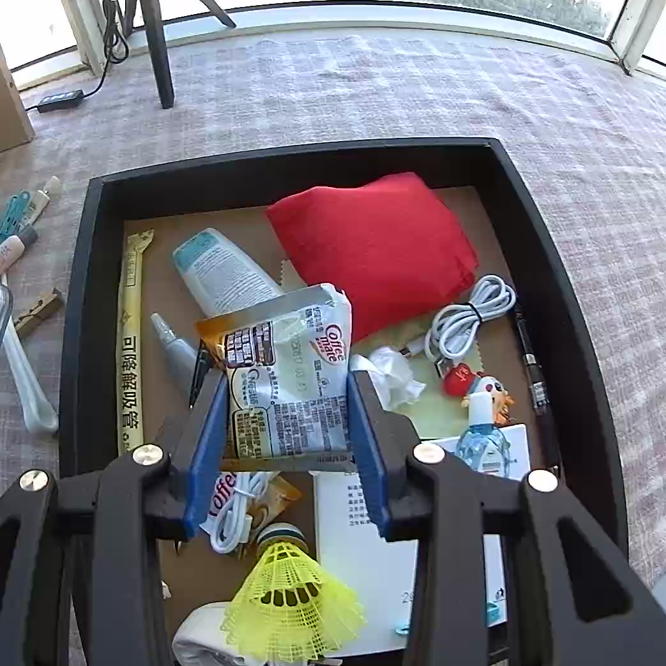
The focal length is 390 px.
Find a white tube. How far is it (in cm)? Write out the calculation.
Location: (223, 271)
Edge pixels: (191, 294), (249, 256)
Apparent span = √((249 - 191)² + (294 - 256)²) = 69 px
True span ≈ 4.3 cm
Distance = focal length · true span / apparent span = 390 · 4.3 / 69 = 24.3 cm
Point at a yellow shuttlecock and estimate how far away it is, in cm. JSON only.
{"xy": [293, 594], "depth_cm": 14.2}
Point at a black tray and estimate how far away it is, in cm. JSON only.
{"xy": [82, 300], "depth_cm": 21.2}
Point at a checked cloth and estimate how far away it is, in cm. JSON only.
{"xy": [606, 211], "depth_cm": 29.0}
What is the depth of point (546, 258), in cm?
21.7
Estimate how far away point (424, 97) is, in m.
0.36
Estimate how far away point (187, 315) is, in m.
0.25
